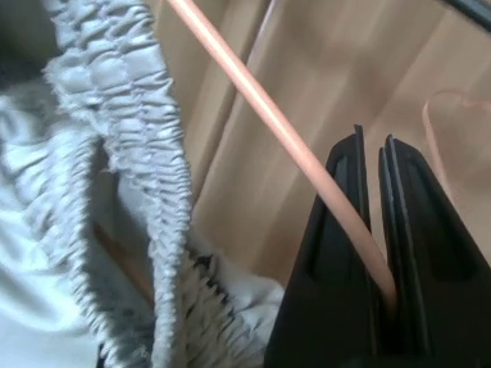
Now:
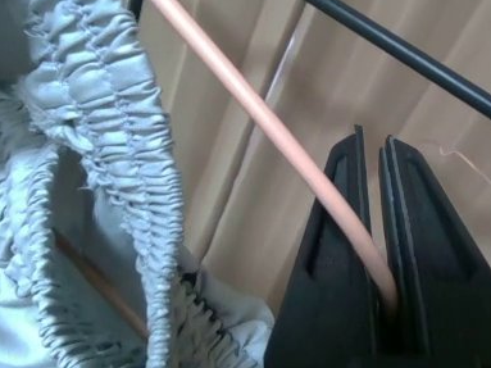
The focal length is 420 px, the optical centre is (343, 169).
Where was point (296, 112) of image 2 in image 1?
[291, 49]
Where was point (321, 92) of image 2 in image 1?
[319, 28]
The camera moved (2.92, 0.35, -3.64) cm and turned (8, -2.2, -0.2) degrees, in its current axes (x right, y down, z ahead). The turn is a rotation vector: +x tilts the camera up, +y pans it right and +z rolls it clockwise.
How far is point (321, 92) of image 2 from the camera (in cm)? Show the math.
In image 1: (319, 28)
Lens distortion: small
Without the rotation = (319, 28) rotated by (-8, 2.2, 0.2) degrees = (336, 91)
Parallax in x = 336 - 321 = 15 px
Pixels from centre = 336 - 343 = -7 px
Depth = (focal length * move right - pixels from centre * move ahead) / parallax = (420 * 2.92 - (-7) * (-3.64)) / 15 = (1226.4 - 25.48) / 15 = 1200.92 / 15 = 80.1 cm
